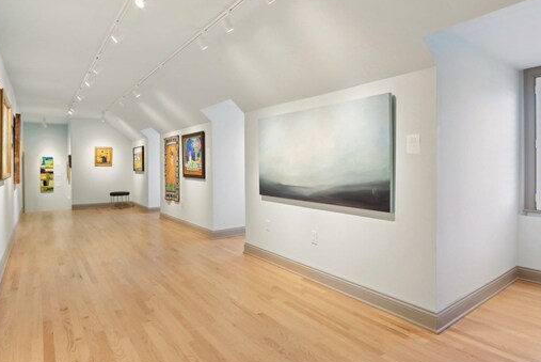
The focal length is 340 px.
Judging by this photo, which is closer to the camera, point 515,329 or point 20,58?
point 515,329

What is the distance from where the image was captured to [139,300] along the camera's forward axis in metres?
3.59

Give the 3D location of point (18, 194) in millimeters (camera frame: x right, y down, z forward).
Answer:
(-6399, 340, 9085)

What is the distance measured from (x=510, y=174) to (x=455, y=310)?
1788 millimetres

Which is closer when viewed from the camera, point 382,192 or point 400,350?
point 400,350

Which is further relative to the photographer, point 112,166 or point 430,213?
point 112,166

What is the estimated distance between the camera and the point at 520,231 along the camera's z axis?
12.4ft

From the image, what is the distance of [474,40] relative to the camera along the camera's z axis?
113 inches

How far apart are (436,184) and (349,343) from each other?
1432 mm

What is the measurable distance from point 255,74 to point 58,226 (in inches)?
261

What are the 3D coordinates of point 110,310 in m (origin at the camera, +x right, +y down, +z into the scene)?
(-1.52, 1.23, 3.38)

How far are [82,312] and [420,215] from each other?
324cm

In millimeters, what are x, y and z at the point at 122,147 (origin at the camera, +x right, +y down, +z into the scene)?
(-5007, -1140, 11786)

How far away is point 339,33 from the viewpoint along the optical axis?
2.82 metres

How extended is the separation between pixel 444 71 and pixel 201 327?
297 cm

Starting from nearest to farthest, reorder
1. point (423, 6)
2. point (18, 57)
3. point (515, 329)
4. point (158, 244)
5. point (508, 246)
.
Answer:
point (423, 6) < point (515, 329) < point (508, 246) < point (18, 57) < point (158, 244)

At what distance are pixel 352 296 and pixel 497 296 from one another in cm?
150

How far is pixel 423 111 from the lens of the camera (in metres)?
2.72

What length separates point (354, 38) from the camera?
9.12ft

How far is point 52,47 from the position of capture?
4.49 metres

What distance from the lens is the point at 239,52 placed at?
382 centimetres

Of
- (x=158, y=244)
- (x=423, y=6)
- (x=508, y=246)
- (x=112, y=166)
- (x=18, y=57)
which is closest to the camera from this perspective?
(x=423, y=6)

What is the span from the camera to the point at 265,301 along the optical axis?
3446mm
